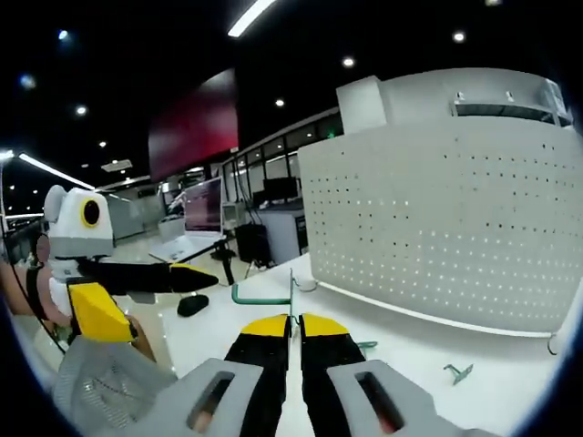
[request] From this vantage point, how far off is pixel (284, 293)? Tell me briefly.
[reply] 50.1 centimetres or so.
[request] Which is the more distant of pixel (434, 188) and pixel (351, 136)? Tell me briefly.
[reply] Pixel (351, 136).
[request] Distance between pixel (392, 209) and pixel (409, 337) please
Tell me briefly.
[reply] ~24.5 centimetres
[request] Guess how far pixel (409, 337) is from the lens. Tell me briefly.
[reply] Estimated at 26.4 centimetres.
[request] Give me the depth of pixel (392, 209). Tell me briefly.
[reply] About 32.4 centimetres from the camera.
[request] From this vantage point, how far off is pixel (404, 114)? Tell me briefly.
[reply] Roughly 207.2 centimetres from the viewpoint.
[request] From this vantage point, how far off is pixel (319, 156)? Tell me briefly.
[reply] Close to 42.5 centimetres.
